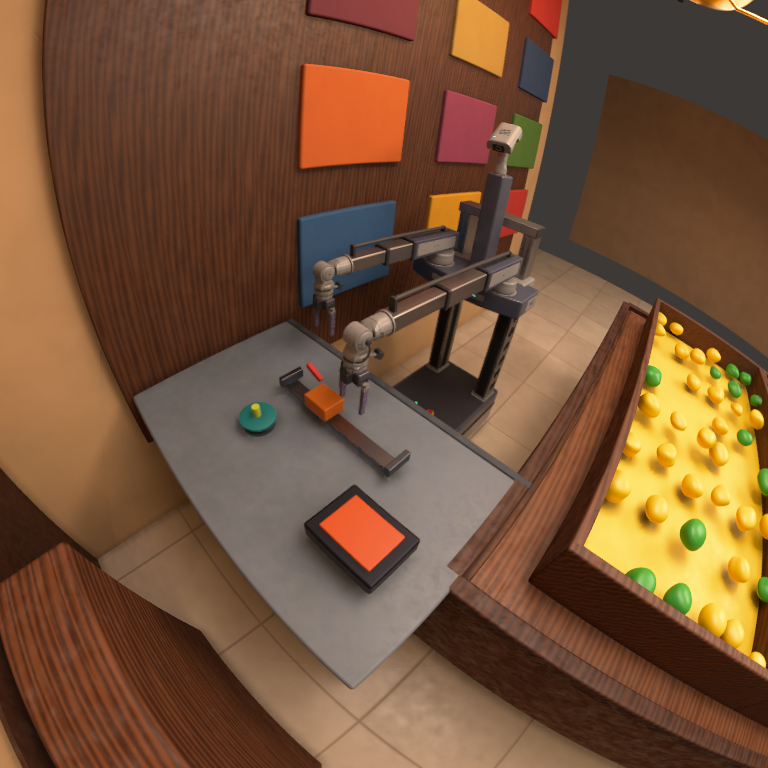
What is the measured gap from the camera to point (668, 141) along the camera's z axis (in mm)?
3888

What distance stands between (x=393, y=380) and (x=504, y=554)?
177.8cm

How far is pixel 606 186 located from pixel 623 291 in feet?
7.897

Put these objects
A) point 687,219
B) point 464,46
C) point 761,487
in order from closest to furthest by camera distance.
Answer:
point 761,487 → point 464,46 → point 687,219

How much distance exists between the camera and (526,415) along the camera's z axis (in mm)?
2411

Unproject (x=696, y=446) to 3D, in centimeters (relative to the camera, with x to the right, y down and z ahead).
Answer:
(135.5, 27.1, 114.1)

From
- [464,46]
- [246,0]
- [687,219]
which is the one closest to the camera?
[246,0]

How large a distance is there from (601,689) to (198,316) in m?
1.703

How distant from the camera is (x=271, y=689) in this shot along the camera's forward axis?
1.063 meters

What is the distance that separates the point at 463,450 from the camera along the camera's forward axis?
43.09 inches

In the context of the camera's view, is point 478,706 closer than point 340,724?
No

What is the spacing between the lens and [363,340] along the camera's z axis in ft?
2.943

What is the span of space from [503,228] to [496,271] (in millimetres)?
1717

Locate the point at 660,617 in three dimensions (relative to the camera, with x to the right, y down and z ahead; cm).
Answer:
(62.8, 53.0, 52.7)

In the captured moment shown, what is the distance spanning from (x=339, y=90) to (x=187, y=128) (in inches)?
23.54

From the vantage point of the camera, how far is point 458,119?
1.579 meters

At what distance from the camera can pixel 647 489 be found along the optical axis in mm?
978

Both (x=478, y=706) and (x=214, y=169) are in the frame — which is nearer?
(x=214, y=169)

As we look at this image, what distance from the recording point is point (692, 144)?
358.9 centimetres

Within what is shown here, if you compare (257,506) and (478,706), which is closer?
(257,506)

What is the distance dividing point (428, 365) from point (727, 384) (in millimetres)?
2020

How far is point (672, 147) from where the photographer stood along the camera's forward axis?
389.5 centimetres

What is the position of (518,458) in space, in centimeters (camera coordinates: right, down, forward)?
(83.9, 46.5, 211.9)
